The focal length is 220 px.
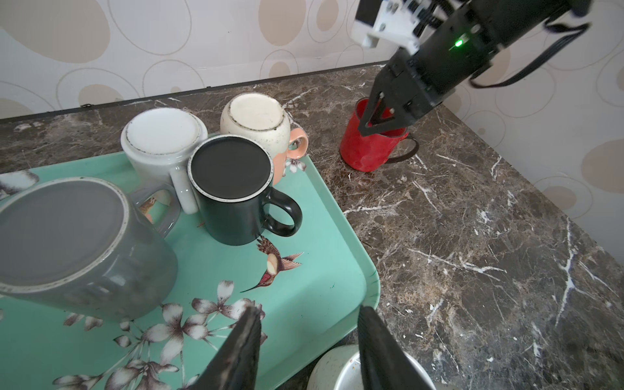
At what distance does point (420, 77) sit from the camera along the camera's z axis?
22.8 centimetres

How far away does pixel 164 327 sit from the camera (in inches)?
8.49

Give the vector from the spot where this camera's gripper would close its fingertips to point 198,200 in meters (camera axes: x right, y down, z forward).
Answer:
(-0.103, -0.047, 0.112)

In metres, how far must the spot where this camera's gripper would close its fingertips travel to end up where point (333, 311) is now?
0.18

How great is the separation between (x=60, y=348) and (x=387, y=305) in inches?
13.09

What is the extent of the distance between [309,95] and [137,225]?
1.329ft

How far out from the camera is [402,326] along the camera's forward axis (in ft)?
0.89

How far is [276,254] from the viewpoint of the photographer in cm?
27.8

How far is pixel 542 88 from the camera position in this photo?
482 mm

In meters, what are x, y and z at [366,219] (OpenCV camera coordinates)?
(0.089, 0.036, 0.341)

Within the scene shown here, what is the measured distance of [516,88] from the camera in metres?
0.52

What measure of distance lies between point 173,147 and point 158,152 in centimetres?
1.4

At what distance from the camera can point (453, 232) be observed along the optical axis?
367 millimetres

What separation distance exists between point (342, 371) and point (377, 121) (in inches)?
10.43

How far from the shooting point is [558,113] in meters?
0.47

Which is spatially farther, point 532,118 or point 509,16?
point 532,118

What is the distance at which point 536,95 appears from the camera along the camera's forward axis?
49.2 cm

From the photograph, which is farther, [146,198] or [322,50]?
[322,50]

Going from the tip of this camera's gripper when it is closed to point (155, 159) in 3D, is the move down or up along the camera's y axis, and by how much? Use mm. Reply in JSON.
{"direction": "up", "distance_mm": 84}

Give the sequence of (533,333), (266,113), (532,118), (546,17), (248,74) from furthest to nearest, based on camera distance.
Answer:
(532,118) > (248,74) > (533,333) > (266,113) > (546,17)

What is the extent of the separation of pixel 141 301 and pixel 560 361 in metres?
0.51

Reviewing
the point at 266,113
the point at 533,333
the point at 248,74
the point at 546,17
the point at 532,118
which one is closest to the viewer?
the point at 546,17

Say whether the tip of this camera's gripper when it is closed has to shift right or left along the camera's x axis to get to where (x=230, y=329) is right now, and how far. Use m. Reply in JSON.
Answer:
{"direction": "left", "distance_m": 0.081}

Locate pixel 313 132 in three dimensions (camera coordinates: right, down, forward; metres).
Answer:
(0.009, -0.113, 0.416)

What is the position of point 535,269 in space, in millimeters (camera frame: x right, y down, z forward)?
(380, 117, 366)

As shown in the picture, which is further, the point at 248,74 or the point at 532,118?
the point at 532,118

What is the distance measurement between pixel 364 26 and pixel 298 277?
0.959ft
